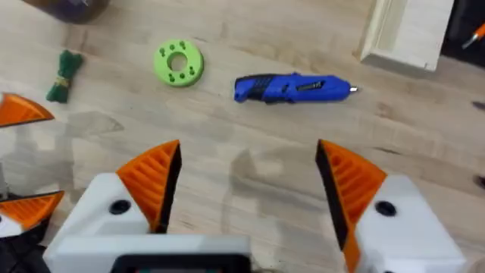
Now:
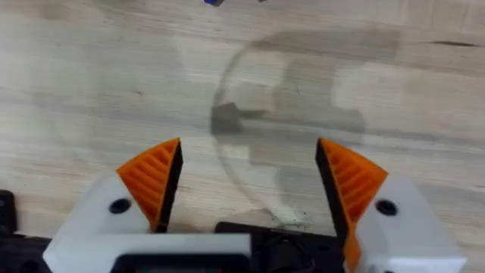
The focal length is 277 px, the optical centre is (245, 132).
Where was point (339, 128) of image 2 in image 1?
[311, 196]
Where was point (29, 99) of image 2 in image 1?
[97, 140]
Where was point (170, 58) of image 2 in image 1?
[203, 129]
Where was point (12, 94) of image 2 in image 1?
[86, 134]
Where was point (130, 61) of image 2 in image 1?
[176, 127]
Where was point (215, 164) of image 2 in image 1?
[218, 209]
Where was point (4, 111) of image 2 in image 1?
[75, 145]
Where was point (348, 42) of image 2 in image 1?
[320, 139]
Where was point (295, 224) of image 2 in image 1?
[271, 270]
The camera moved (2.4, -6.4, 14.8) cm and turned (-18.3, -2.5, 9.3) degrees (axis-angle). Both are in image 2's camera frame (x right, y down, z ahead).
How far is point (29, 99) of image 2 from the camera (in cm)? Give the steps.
Same point in image 1: (97, 140)
Lens distortion: small
Without the rotation = (97, 140) rotated by (18.3, 2.5, -9.3) degrees = (104, 74)
Disparity in x = 104 - 29 = 75 px
Pixels from centre = 104 - 245 = -141 px
Depth = (focal length * move right - pixels from centre * move ahead) / disparity = (277 * 2.4 - (-141) * 14.8) / 75 = (664.8 - (-2086.8)) / 75 = 2751.6 / 75 = 36.7 cm
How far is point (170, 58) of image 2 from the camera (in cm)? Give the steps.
Same point in image 1: (203, 129)
Lens distortion: small
Without the rotation = (203, 129) rotated by (18.3, 2.5, -9.3) degrees = (206, 44)
Disparity in x = 206 - 170 = 36 px
Pixels from centre = 206 - 245 = -39 px
Depth = (focal length * move right - pixels from centre * move ahead) / disparity = (277 * 2.4 - (-39) * 14.8) / 36 = (664.8 - (-577.2)) / 36 = 1242 / 36 = 34.5 cm
